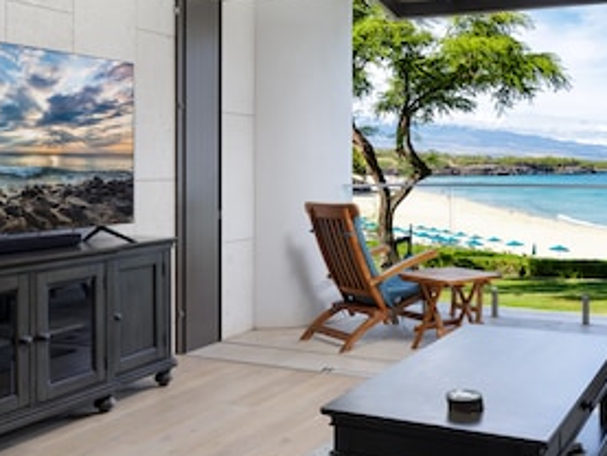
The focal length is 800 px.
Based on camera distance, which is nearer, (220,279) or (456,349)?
(456,349)

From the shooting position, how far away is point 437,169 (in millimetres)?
9540

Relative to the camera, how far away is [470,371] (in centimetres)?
299

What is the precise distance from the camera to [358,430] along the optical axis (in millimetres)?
2570

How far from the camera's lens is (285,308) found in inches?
237

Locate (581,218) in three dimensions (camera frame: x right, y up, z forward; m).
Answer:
(2.75, 0.10, 7.59)

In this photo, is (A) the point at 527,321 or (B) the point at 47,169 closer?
(B) the point at 47,169

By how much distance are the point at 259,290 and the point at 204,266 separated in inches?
26.4

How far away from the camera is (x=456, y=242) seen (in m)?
8.36

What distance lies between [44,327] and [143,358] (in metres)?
0.72

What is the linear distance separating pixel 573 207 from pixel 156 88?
441 cm

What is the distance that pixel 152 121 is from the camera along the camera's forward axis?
5.07 meters

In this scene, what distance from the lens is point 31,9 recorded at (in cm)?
437

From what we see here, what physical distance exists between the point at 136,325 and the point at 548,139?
679cm

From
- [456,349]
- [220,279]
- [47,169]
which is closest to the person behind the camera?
[456,349]

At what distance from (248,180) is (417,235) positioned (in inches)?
126

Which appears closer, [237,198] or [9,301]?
[9,301]

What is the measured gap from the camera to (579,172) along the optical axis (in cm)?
953

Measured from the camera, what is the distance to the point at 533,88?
901cm

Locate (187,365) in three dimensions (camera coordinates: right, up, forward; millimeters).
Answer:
(-693, -835, 5003)

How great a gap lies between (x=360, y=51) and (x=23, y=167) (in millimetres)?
5231

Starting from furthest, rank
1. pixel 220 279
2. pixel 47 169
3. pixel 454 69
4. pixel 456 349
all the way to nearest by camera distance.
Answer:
pixel 454 69
pixel 220 279
pixel 47 169
pixel 456 349

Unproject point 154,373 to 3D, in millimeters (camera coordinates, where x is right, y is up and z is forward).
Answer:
(-792, -788, 4464)
